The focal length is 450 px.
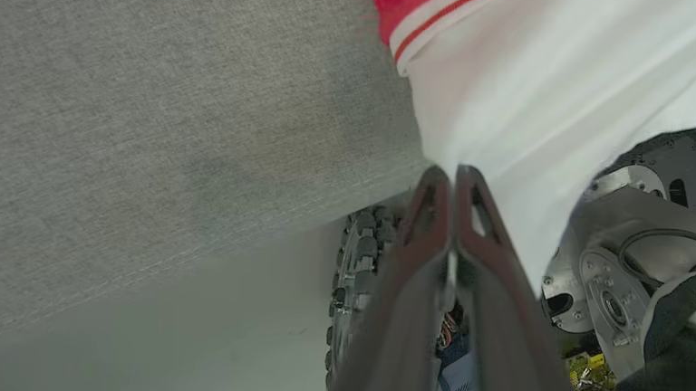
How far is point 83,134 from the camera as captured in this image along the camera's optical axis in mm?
200

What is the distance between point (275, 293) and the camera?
0.646m

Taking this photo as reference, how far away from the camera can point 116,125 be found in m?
0.200

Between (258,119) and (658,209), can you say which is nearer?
(258,119)

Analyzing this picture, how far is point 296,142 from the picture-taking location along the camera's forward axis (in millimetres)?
215

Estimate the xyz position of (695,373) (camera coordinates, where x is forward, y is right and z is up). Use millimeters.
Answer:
(200, 174, -92)

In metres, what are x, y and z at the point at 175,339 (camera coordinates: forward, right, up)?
(0.667, -0.227, -0.192)

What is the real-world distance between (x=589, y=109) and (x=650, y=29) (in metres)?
0.034

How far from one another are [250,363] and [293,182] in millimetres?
529

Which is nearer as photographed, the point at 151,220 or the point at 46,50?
the point at 46,50

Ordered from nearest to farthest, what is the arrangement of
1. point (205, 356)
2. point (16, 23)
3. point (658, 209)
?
point (16, 23) < point (658, 209) < point (205, 356)

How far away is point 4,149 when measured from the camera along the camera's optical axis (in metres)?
0.199

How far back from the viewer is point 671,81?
12.3 centimetres

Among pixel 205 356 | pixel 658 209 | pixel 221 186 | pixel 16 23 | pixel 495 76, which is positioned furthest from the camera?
pixel 205 356

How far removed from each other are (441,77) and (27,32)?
157 millimetres

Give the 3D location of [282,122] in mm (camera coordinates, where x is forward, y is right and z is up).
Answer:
(208, -29, 34)

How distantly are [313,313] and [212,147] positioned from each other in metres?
0.483

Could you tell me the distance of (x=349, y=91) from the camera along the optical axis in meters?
0.206

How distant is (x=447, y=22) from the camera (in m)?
0.136

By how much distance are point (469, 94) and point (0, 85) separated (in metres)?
0.180

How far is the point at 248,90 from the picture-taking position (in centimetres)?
19.9
